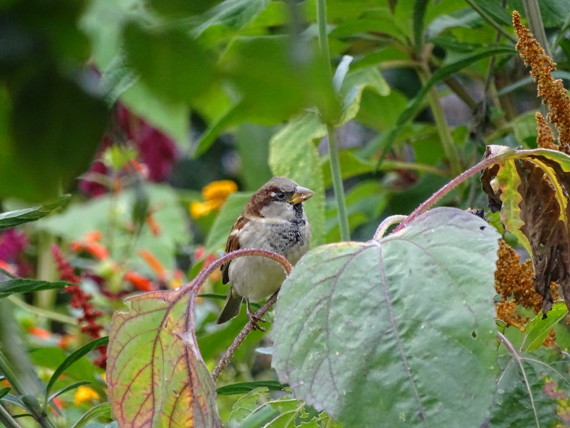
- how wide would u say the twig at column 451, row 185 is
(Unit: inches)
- 0.2 in.
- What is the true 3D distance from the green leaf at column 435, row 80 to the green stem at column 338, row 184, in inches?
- 6.2 in.
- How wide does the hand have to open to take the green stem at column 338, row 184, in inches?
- 0.4 in.
